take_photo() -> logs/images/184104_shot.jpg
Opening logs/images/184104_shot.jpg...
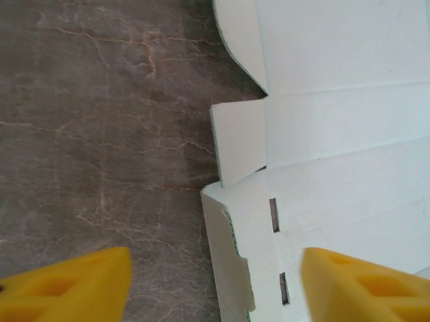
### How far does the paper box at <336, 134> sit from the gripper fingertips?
~12 centimetres

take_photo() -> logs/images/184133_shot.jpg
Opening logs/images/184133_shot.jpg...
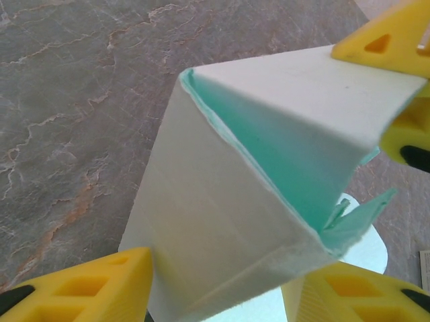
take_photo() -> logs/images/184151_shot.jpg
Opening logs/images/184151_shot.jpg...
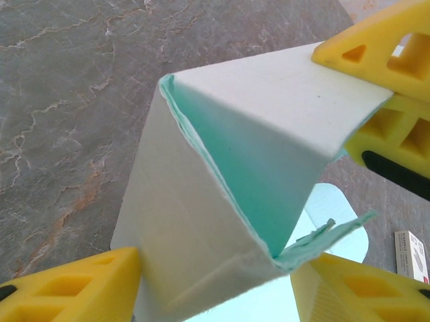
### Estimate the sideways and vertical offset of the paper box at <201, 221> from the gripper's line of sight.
left by 0 centimetres, up by 3 centimetres

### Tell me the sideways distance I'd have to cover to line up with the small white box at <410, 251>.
right by 21 centimetres

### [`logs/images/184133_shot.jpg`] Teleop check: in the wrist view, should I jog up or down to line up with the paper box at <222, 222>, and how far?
up by 4 centimetres

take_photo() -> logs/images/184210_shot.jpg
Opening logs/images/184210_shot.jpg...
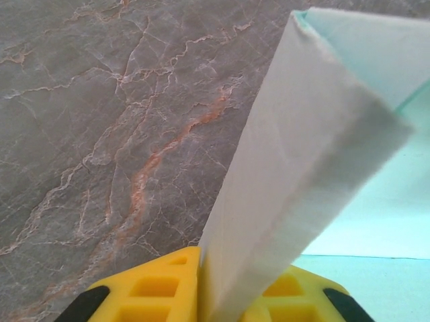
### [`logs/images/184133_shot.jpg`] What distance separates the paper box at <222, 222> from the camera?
~6 centimetres

